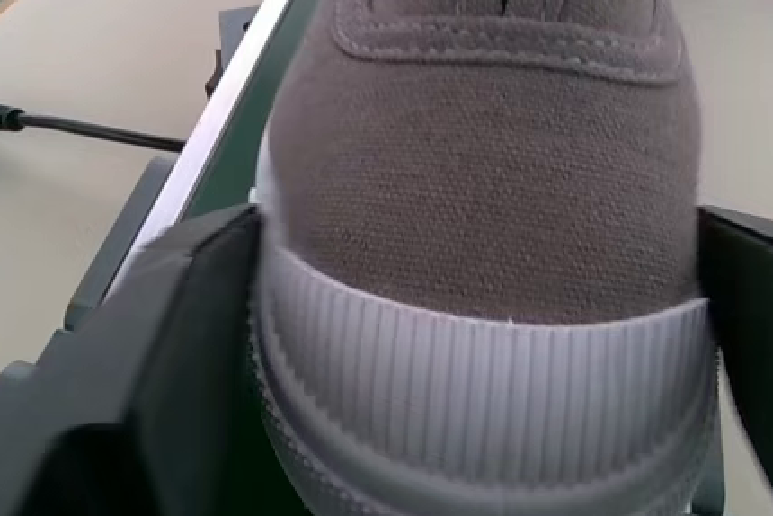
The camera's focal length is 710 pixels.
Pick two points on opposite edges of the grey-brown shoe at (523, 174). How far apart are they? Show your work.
Physical size ≈ 6.0 cm
Edges: (259, 174), (698, 174)
Apparent size = 698 − 259 = 439 px
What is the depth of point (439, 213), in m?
0.08
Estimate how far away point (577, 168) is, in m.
0.08
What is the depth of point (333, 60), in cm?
9.3
